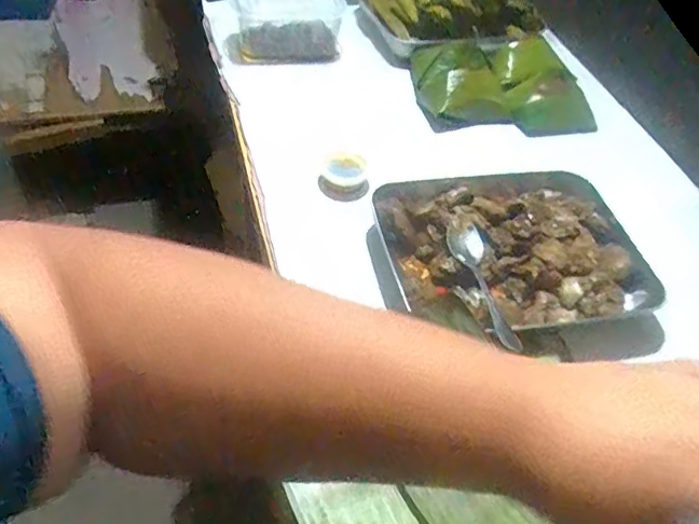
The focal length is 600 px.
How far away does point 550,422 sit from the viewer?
0.869 feet

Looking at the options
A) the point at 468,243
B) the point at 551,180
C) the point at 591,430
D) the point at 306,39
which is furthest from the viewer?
the point at 306,39

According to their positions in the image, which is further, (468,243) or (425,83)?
(425,83)

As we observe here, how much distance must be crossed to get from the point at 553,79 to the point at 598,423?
62.4 centimetres

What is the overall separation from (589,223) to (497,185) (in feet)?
0.334

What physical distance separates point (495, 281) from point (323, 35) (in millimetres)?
468

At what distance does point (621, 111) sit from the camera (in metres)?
0.829

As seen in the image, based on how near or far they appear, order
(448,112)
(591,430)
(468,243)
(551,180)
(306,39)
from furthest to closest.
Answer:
(306,39), (448,112), (551,180), (468,243), (591,430)

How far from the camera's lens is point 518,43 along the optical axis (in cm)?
84.6

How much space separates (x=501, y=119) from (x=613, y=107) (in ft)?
0.577

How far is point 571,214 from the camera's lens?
65.2 cm

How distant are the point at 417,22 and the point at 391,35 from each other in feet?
0.153

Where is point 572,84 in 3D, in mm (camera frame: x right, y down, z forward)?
(287, -229, 789)

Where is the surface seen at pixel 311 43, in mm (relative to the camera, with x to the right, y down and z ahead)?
(-55, -311, 860)

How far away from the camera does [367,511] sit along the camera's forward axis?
1.392ft

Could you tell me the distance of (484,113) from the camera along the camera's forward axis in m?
0.772

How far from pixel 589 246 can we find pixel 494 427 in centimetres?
38.3

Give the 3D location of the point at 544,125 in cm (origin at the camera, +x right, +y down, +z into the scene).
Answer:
(25.1, -17.6, 78.7)

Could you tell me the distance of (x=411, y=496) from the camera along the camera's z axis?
43.7 centimetres

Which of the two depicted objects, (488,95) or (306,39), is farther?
(306,39)

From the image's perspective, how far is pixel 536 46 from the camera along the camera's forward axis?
2.744ft

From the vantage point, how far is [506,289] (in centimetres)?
60.2
